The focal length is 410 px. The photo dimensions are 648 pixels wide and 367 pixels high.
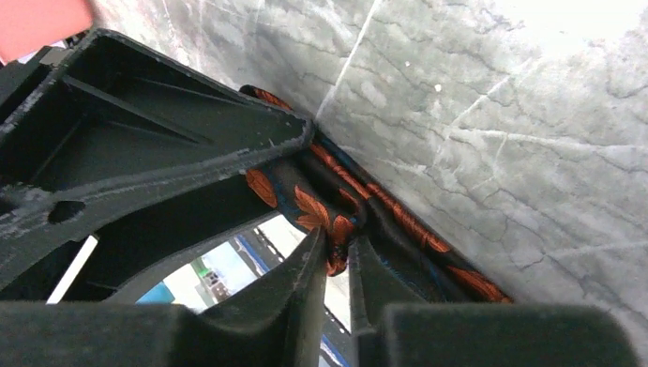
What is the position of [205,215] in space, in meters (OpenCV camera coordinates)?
(-0.049, 0.013, 0.175)

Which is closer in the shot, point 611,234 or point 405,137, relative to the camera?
point 611,234

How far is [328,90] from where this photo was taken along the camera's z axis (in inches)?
5.42

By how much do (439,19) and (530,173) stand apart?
0.130 feet

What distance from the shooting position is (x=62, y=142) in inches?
5.50

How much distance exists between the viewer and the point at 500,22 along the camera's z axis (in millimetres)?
76

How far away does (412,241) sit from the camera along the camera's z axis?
0.14m

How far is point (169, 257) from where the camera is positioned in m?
0.17

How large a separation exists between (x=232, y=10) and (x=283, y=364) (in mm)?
140

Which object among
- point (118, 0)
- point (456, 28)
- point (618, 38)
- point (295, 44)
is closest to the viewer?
point (618, 38)

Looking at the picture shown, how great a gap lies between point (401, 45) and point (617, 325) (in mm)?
83

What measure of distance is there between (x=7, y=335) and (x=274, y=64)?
138 millimetres

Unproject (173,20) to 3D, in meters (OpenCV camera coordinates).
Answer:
(-0.080, -0.088, 0.224)

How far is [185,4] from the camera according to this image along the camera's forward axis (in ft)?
0.65

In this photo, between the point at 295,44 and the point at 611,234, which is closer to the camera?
the point at 611,234

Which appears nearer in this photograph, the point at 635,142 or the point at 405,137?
the point at 635,142

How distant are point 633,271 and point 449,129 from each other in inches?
1.99

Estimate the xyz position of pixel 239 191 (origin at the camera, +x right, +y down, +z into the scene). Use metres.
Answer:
(-0.036, 0.003, 0.180)

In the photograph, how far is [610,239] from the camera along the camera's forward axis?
81 millimetres

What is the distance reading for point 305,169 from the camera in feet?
0.51

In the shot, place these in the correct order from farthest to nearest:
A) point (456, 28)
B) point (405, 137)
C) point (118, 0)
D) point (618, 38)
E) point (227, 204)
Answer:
point (118, 0)
point (227, 204)
point (405, 137)
point (456, 28)
point (618, 38)

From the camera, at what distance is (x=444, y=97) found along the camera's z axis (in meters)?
0.10

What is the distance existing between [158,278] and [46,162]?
6.4 centimetres
